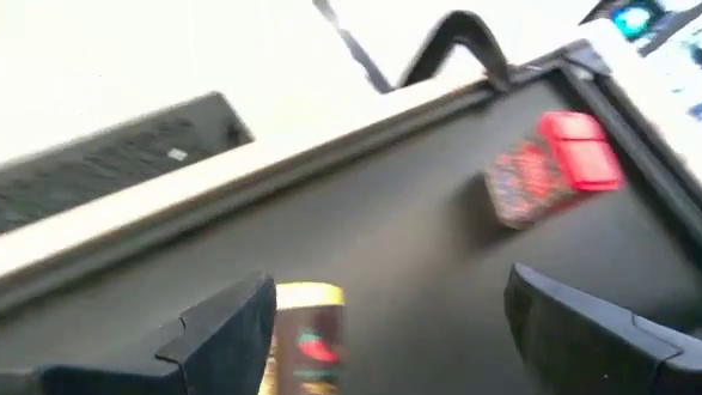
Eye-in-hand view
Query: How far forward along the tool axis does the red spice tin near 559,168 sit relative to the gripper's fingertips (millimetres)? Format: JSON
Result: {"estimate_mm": 182}
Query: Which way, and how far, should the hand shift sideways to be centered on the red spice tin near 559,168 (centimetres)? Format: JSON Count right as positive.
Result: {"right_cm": 14.0}
